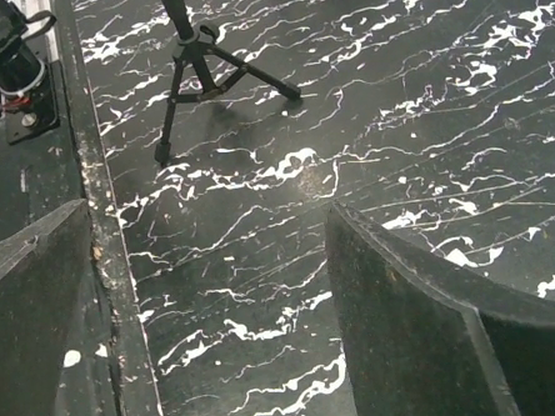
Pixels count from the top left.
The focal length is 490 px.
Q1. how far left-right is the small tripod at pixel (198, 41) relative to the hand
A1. 0.012 m to the left.

